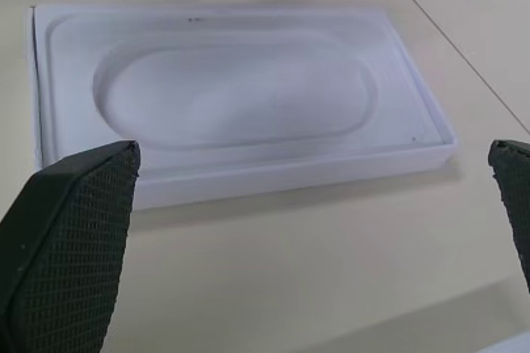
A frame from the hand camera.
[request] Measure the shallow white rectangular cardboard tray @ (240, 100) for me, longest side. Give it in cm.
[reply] The longest side of the shallow white rectangular cardboard tray @ (240, 100) is approximately 18.1 cm.
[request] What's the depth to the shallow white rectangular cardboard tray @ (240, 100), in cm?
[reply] From where the picture was taken, the shallow white rectangular cardboard tray @ (240, 100) is about 23.0 cm away.
